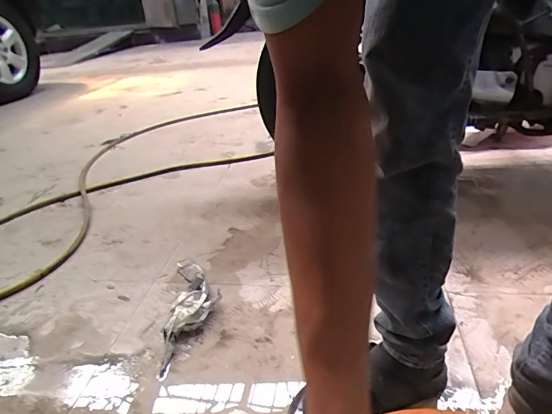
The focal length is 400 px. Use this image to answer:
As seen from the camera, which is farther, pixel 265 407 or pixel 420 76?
pixel 265 407

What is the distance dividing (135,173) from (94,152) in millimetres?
690

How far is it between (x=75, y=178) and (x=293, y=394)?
157.2 centimetres

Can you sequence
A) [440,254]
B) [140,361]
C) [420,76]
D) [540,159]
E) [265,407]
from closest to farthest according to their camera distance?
[420,76] → [440,254] → [265,407] → [140,361] → [540,159]

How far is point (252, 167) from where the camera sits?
155.5cm

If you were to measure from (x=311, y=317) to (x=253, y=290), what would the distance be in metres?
0.617

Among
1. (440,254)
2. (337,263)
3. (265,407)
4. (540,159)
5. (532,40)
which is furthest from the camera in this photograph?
(540,159)

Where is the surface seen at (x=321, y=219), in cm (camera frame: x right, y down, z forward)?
(3.2, 0.9, 28.1)

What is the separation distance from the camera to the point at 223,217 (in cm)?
121.4

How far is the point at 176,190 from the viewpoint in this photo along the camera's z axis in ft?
4.802

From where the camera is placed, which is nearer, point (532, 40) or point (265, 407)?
point (265, 407)

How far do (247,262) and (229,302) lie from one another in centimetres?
15.2

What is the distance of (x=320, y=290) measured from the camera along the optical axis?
266mm

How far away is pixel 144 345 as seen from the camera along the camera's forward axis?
0.744m

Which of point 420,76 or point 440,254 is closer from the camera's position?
point 420,76

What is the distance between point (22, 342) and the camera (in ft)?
2.606

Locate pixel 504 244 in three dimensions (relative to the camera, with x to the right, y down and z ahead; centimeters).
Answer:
(54.1, 8.8, 94.8)

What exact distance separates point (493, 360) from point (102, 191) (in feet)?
4.647

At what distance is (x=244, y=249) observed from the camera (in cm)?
104.2

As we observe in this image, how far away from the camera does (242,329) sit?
760 mm

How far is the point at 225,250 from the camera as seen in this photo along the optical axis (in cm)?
103.2

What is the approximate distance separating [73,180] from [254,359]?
146.4 cm

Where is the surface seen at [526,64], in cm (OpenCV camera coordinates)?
(67.6, -38.4, 107.7)
